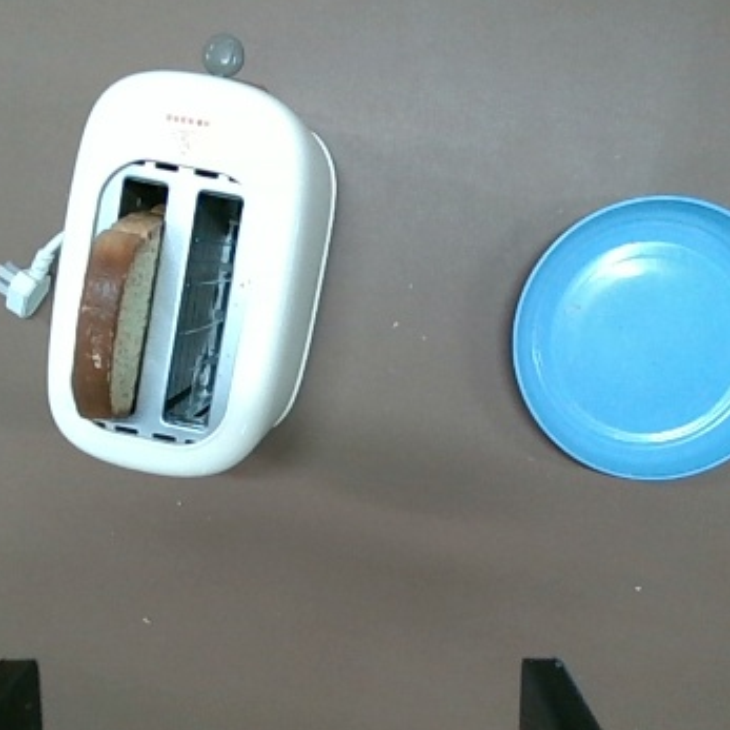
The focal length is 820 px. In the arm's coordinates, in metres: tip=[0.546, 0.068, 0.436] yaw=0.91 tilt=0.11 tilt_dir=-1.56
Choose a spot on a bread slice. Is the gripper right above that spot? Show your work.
Bread slice: at (125, 255)
Where the gripper would land: (373, 357)
Offset right in the image ≈ -0.110 m
Offset up in the image ≈ 0.082 m
Image right, in the arm's axes = (cos(yaw), sin(yaw)) = (cos(0.91), sin(0.91)) = (0.614, 0.790)
Image up, in the arm's axes = (-sin(yaw), cos(yaw)) = (-0.790, 0.614)
Move = offset right × image right + offset up × image up = -0.110 × (0.614, 0.790) + 0.082 × (-0.790, 0.614) = (-0.132, -0.037) m
Goal = tip + move = (0.546, 0.068) + (-0.132, -0.037) = (0.414, 0.031) m
Distance to move = √((-0.132)² + (-0.037)²) = 0.137 m
Lined up (within 0.02 m)? 0.137 ≥ 0.02, so no
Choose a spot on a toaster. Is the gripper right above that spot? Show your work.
Toaster: at (209, 148)
Where the gripper would land: (373, 357)
Offset right in the image ≈ -0.078 m
Offset up in the image ≈ 0.137 m
Image right, in the arm's axes = (cos(yaw), sin(yaw)) = (cos(0.91), sin(0.91)) = (0.614, 0.790)
Image up, in the arm's axes = (-sin(yaw), cos(yaw)) = (-0.790, 0.614)
Move = offset right × image right + offset up × image up = -0.078 × (0.614, 0.790) + 0.137 × (-0.790, 0.614) = (-0.156, 0.022) m
Goal = tip + move = (0.546, 0.068) + (-0.156, 0.022) = (0.390, 0.090) m
Distance to move = √((-0.156)² + 0.022²) = 0.158 m
Lined up (within 0.02 m)? 0.158 ≥ 0.02, so no
